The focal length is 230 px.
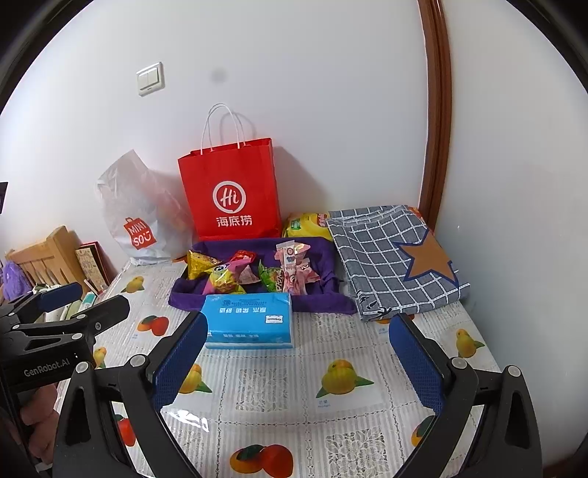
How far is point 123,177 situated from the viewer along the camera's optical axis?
1.285ft

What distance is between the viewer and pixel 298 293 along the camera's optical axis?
0.43m

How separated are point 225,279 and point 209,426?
0.26 m

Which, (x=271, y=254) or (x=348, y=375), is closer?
(x=348, y=375)

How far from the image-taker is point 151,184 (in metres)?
0.47

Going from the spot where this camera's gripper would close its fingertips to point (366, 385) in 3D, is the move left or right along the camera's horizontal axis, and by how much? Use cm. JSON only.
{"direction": "right", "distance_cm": 9.9}

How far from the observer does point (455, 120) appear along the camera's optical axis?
16.94 inches

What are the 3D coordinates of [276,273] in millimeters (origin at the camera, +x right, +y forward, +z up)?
(-42, 441, -46)

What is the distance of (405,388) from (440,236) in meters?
0.52

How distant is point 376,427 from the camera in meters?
0.22

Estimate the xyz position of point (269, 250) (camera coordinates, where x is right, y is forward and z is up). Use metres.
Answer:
(-0.074, 0.573, 0.000)

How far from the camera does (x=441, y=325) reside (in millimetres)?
349

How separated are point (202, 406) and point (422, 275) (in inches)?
18.86

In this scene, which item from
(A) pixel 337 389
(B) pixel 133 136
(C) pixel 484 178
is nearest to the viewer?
(A) pixel 337 389

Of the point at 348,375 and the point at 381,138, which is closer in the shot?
the point at 348,375

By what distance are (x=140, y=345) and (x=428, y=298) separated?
0.57 meters

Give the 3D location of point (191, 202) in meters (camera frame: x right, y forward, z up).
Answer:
(-0.269, 0.515, 0.120)

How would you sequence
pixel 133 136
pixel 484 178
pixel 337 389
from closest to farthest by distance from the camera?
pixel 337 389
pixel 484 178
pixel 133 136

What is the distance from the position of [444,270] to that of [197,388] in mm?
521

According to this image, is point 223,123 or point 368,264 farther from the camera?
point 223,123

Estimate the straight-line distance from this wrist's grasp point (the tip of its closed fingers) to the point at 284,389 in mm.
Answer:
230

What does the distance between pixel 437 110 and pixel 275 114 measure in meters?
0.45

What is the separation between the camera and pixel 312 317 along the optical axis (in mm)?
402

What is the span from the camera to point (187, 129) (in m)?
0.50

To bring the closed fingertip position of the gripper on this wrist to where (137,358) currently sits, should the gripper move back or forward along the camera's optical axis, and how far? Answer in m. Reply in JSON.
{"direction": "back", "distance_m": 0.067}

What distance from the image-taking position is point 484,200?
39.6cm

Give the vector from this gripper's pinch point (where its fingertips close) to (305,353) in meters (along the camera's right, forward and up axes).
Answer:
(0.010, 0.210, -0.130)
